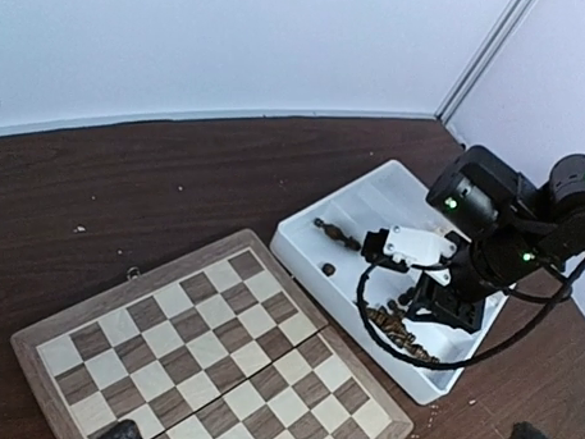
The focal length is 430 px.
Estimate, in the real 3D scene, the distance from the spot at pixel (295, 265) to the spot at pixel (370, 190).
I'd say 0.202 m.
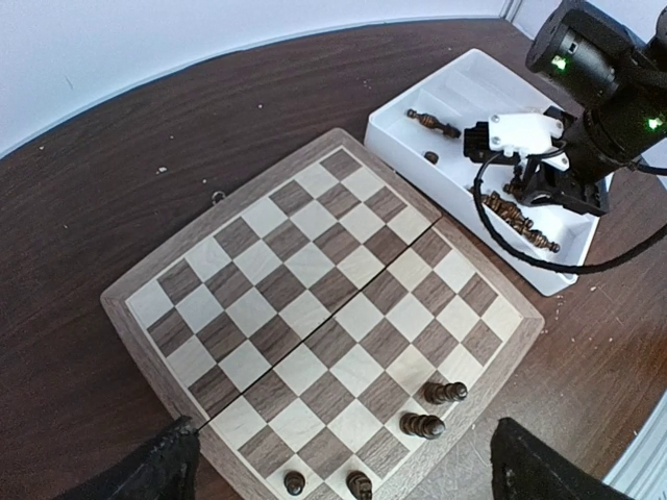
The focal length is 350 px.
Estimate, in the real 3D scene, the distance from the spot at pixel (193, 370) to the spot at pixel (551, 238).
I'd say 0.389 m.
